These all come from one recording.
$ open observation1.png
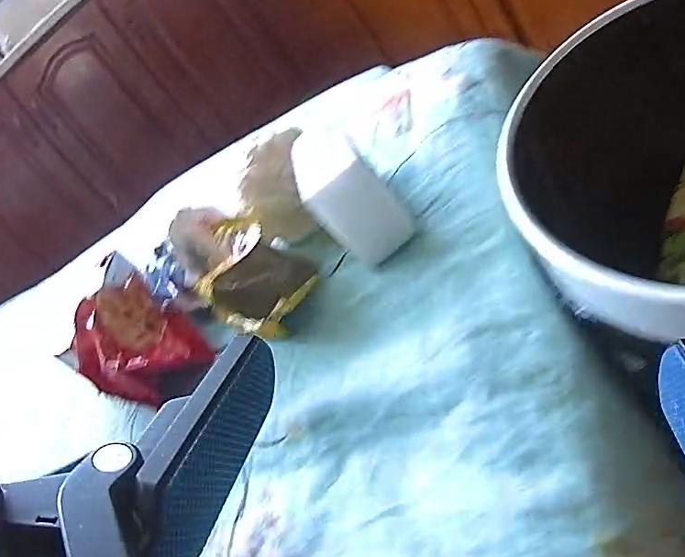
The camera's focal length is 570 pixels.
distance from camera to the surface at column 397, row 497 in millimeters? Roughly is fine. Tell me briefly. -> 175 millimeters.
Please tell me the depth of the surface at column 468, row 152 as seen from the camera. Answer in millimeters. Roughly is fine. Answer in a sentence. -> That's 263 millimeters.
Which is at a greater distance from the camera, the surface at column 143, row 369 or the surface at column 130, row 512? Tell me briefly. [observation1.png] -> Looks like the surface at column 143, row 369.
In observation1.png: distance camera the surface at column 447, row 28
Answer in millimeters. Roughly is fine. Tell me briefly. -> 948 millimeters.
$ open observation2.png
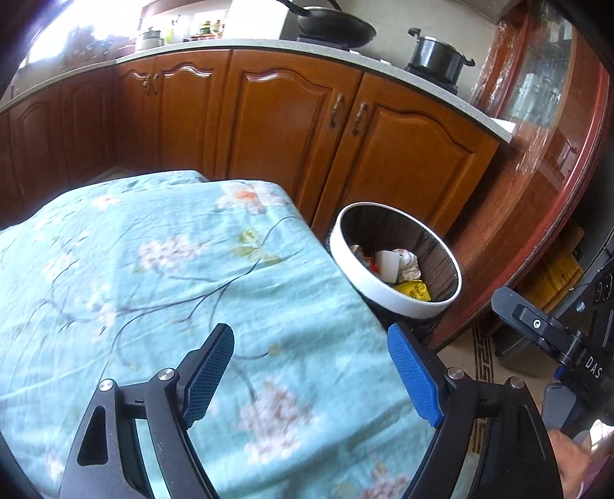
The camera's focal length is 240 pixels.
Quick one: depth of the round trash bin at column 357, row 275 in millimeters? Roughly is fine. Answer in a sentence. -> The depth is 285 millimeters.
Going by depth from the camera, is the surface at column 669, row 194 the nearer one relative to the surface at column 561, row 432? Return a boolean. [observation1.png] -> False
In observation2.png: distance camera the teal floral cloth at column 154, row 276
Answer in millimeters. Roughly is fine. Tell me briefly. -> Maybe 221 millimeters.
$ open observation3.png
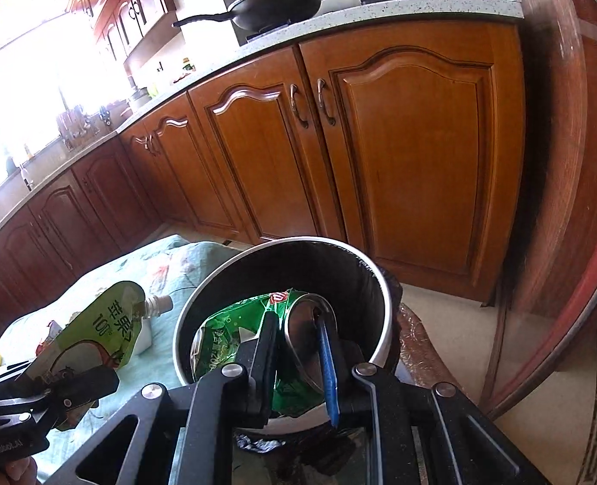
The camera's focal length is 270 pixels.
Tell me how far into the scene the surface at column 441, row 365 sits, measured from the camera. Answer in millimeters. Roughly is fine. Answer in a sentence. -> Its depth is about 392 millimeters.
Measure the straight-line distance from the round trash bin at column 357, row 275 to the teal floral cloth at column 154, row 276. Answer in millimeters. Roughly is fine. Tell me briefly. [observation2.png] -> Close to 233 millimeters.
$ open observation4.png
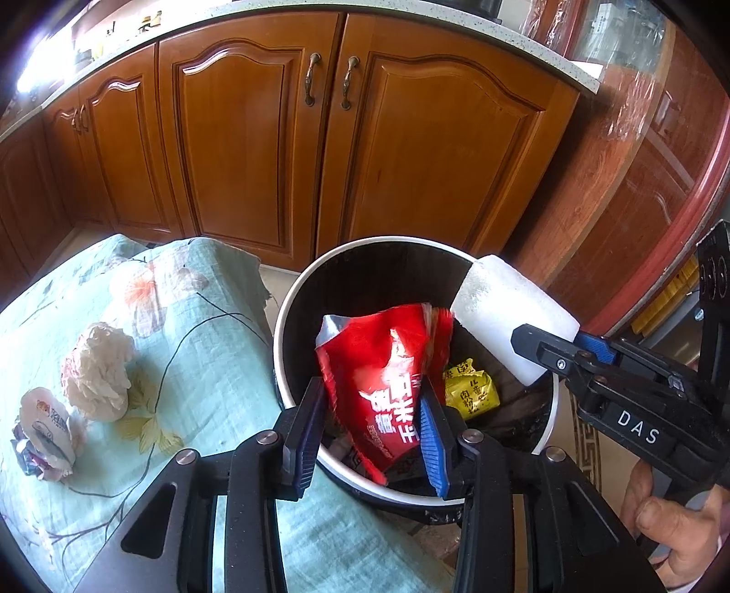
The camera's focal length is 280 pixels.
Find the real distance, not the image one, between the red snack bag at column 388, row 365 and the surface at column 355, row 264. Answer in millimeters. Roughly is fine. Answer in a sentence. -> I get 148 millimeters.
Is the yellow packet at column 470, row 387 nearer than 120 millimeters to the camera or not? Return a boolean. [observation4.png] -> False
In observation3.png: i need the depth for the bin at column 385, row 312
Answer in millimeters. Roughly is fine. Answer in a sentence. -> Its depth is about 181 millimeters.
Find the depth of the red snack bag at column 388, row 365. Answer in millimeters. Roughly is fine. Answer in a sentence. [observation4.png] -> The red snack bag at column 388, row 365 sits about 108 millimeters away.
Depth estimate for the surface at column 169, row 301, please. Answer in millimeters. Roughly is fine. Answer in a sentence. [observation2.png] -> It's roughly 211 millimeters from the lens.
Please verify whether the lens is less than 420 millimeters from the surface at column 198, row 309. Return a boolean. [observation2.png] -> True
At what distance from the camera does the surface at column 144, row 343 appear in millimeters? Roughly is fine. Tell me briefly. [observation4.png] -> Depth: 166 millimeters.
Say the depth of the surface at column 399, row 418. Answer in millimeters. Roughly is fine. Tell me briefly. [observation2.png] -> Looks like 182 millimeters.
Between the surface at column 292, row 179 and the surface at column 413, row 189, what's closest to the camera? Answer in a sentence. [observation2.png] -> The surface at column 413, row 189 sits closer.
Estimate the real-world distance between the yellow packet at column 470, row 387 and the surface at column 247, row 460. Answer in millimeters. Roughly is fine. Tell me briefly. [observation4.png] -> Estimated: 218 millimeters.
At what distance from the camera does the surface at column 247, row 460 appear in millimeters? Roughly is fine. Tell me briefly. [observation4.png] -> 62 millimeters.
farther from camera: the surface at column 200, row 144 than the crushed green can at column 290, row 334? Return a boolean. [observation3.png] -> True
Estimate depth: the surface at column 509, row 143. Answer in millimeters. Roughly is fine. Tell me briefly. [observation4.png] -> 435 millimeters or so.
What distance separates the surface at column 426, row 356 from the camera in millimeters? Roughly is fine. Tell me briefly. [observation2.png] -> 82 millimeters from the camera.
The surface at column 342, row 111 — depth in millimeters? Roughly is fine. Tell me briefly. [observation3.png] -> Looks like 500 millimeters.
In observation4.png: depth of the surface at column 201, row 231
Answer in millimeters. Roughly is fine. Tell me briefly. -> 731 millimeters.
